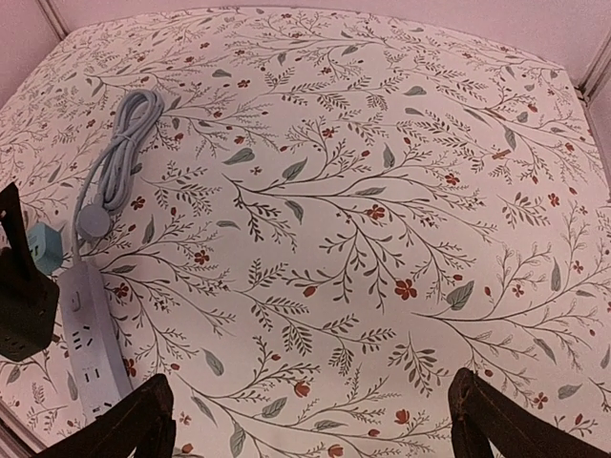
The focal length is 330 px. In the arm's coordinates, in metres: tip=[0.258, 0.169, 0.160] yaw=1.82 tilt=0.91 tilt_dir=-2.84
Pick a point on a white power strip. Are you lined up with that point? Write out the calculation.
White power strip: pixel (100, 376)
Where the gripper would land if lowered straight down: (323, 387)
Error right in the image ~ -0.180 m
Error up in the image ~ -0.005 m (as if seen from straight overhead; perspective puts the point's pixel above the landing spot)
Image right, in the arm's axes = (cos(yaw), sin(yaw)) = (cos(1.82), sin(1.82)) = (-0.247, 0.969)
Image up, in the arm's axes = (-sin(yaw), cos(yaw)) = (-0.969, -0.247)
Move = error right * image right + error up * image up = -0.180 * (-0.247, 0.969) + (-0.005) * (-0.969, -0.247) = (0.049, -0.173) m
Goal = tip + move = (0.258, 0.169) + (0.049, -0.173) = (0.307, -0.004) m
Length of the move = sqrt(0.049**2 + (-0.173)**2) = 0.180 m
Lined up (within 0.02 m)? 0.180 >= 0.02, so no
